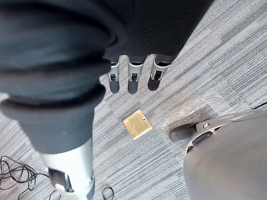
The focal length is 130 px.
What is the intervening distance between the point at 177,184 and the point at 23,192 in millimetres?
934

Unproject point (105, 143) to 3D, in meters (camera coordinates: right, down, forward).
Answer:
(-0.123, 0.201, 0.657)

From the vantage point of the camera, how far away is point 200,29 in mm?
582

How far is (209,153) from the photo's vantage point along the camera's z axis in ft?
0.479

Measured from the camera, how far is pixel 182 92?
0.575 metres

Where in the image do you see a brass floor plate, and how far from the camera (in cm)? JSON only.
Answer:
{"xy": [137, 124], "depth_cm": 61.6}

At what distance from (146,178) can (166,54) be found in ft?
2.118

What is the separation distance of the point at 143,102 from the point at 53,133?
0.574 meters

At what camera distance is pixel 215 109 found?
539mm

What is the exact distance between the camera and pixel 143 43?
0.064m

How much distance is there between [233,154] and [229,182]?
2.7 cm

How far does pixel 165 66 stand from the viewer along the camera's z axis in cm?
13.0

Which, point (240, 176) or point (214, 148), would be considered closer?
point (240, 176)

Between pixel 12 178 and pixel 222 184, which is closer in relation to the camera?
pixel 222 184

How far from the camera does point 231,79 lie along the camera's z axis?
0.535 m

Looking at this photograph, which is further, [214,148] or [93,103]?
[214,148]

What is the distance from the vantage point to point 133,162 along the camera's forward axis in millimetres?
615

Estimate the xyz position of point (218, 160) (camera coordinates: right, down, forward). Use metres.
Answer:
(0.092, 0.057, 0.131)
